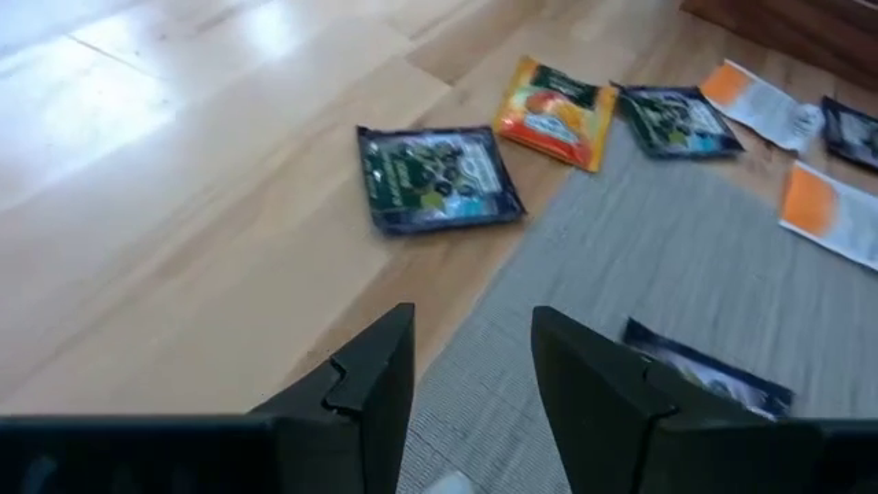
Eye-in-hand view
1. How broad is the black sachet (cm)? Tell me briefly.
Measured across, the black sachet comes to 7.3 cm.
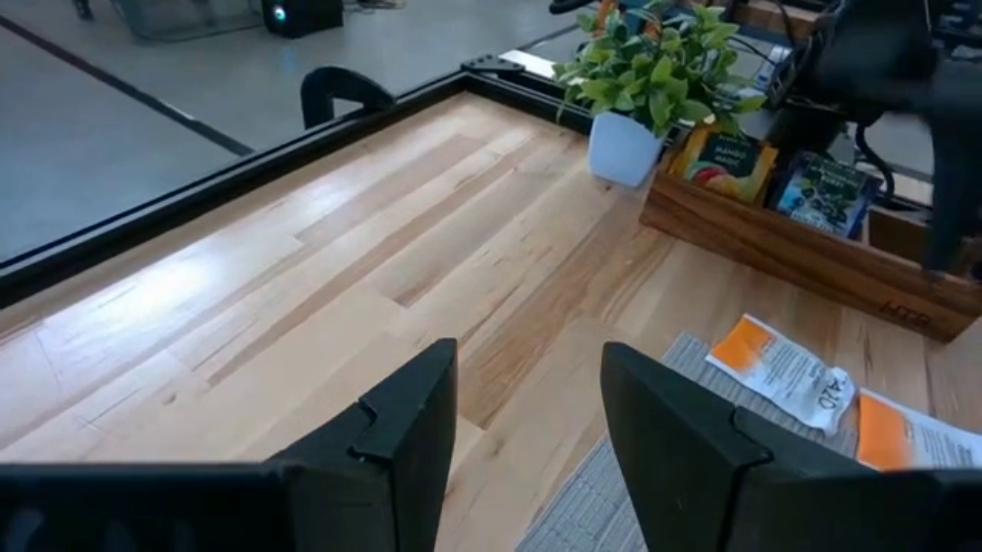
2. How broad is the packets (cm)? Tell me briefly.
Measured across, one of the packets comes to 6.5 cm.
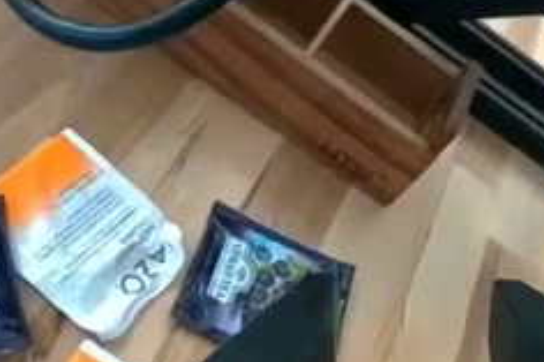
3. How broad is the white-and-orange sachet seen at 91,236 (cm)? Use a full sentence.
Measured across, the white-and-orange sachet seen at 91,236 comes to 7.9 cm.
